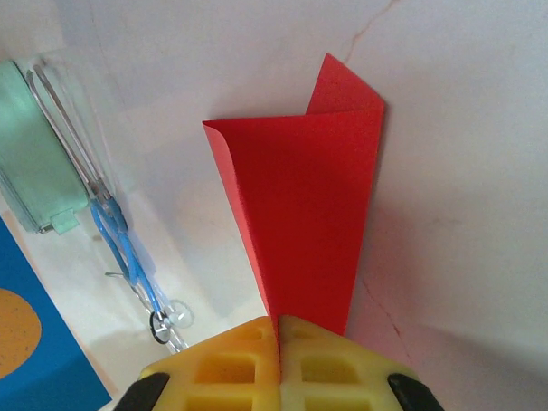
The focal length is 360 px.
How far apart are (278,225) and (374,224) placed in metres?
0.03

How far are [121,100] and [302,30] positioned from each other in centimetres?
15.9

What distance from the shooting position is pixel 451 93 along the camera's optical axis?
0.206 feet

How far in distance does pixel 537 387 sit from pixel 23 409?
784 millimetres

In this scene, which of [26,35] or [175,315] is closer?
[26,35]

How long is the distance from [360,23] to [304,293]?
0.07 metres

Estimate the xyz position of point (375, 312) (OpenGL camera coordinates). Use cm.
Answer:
(3.2, -3.4, -11.1)

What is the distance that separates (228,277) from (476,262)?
0.15 metres

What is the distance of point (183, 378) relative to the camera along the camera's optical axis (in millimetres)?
62

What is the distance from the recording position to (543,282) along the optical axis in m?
0.07

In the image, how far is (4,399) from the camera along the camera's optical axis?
59.9 cm

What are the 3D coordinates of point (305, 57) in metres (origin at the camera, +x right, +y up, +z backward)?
(0.007, 0.035, -0.085)

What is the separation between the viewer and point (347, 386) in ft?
0.20

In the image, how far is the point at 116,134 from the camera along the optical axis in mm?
252

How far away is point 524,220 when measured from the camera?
63mm

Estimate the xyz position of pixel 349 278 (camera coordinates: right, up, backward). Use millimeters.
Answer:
(22, -21, -102)

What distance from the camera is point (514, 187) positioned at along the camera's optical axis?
6.2 cm

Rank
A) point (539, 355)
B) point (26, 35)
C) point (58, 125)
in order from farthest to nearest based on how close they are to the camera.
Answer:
point (58, 125)
point (26, 35)
point (539, 355)

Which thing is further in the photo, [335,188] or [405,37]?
[335,188]

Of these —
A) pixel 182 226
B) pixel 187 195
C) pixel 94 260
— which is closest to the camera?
pixel 187 195

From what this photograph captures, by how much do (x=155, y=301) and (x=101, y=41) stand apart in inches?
14.10

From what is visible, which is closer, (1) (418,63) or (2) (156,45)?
(1) (418,63)

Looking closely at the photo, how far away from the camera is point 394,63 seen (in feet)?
0.23
